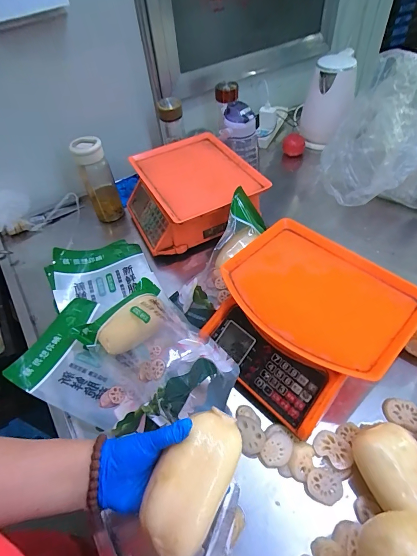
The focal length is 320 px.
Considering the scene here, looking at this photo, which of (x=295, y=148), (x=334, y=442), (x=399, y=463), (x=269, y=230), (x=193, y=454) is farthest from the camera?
(x=295, y=148)

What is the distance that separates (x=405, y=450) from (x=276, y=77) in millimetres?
1106

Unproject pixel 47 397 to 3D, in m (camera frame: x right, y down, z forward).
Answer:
(-0.271, 0.201, 0.544)

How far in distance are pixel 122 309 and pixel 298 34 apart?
112.1 centimetres

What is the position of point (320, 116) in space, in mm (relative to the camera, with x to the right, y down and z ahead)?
(333, -477, 953)

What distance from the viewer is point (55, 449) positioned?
355 mm

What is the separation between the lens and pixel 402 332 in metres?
0.462

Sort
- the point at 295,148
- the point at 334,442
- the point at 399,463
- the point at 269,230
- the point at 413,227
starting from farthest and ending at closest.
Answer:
the point at 295,148 → the point at 413,227 → the point at 269,230 → the point at 334,442 → the point at 399,463

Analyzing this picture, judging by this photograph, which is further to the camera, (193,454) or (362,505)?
(362,505)

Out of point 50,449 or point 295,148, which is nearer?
point 50,449

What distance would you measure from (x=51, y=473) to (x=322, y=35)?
4.505 ft

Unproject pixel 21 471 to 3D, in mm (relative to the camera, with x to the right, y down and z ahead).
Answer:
(-192, 199, 331)

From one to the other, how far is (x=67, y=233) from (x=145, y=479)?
0.710m

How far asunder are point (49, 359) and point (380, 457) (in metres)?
0.548

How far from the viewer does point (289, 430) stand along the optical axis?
48.2 centimetres

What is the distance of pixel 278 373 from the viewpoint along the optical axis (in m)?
0.504

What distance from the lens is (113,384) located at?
21.60 inches

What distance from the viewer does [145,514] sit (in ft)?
1.054

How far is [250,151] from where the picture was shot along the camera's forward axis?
85.3cm

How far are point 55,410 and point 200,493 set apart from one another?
1.032ft

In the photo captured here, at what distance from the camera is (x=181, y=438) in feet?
1.140

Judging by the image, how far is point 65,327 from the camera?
0.628 m

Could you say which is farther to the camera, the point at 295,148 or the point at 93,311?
the point at 295,148
